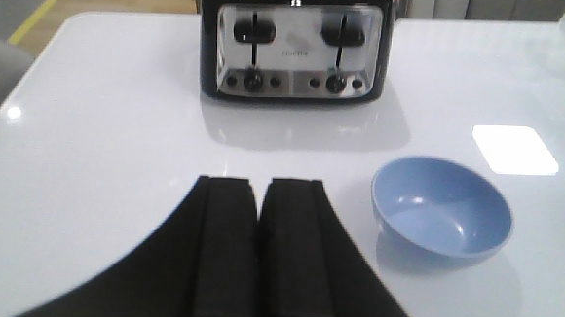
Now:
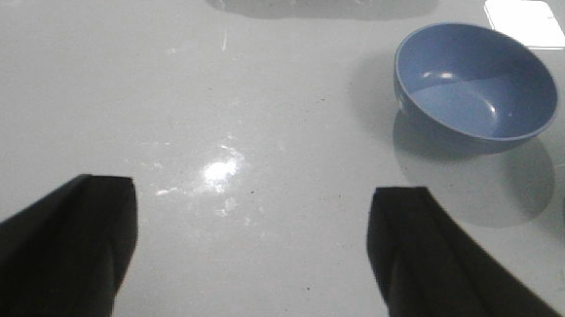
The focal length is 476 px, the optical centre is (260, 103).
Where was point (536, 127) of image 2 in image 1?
[495, 245]
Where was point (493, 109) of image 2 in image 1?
[460, 230]
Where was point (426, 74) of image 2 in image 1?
[400, 199]
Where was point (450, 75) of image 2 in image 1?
[421, 200]
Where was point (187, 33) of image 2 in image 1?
[194, 165]
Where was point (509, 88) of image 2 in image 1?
[473, 211]
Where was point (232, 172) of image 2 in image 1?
hidden
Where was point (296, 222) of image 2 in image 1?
out of view
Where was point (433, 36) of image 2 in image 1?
[403, 166]
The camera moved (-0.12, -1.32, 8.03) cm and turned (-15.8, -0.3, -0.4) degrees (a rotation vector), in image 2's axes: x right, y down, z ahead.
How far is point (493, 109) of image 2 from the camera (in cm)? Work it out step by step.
In image 1: (460, 230)
Lens distortion: small
Corrected for the turn = (460, 230) rotated by (15.8, 0.3, 0.4) degrees = (456, 97)
Disparity in x = 456 - 493 = -37 px
Pixels from centre = 456 - 260 = 196 px
Depth = (focal length * move right - pixels from centre * move ahead) / disparity = (476 * (-0.12) - 196 * 8.03) / (-37) = (-57.12 - 1573.88) / (-37) = -1631 / (-37) = 44.1 cm
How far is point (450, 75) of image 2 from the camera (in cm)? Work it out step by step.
In image 1: (421, 200)
Lens distortion: small
Corrected for the turn = (421, 200) rotated by (15.8, 0.3, 0.4) degrees = (421, 69)
Disparity in x = 421 - 450 = -29 px
Pixels from centre = 421 - 260 = 161 px
Depth = (focal length * move right - pixels from centre * move ahead) / disparity = (476 * (-0.12) - 161 * 8.03) / (-29) = (-57.12 - 1292.83) / (-29) = -1349.95 / (-29) = 46.6 cm
